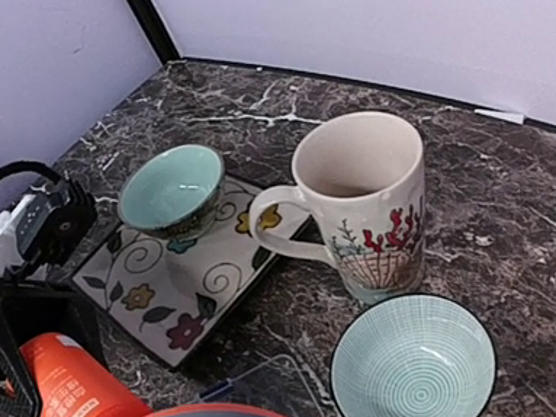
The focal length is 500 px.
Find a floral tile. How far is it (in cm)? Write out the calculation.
Location: (167, 291)
Opposite edges: (121, 325), (250, 184)
Span in the image = sqrt((250 - 121)**2 + (325 - 184)**2) = 191 px
True span ~ 20.8 cm
Depth = focal length * true span / span in the image = 500 * 20.8 / 191 = 54.5 cm
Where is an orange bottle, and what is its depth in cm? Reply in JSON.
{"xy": [89, 407], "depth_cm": 22.9}
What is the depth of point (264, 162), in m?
0.584
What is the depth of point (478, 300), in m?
0.364
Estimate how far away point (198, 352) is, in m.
0.446
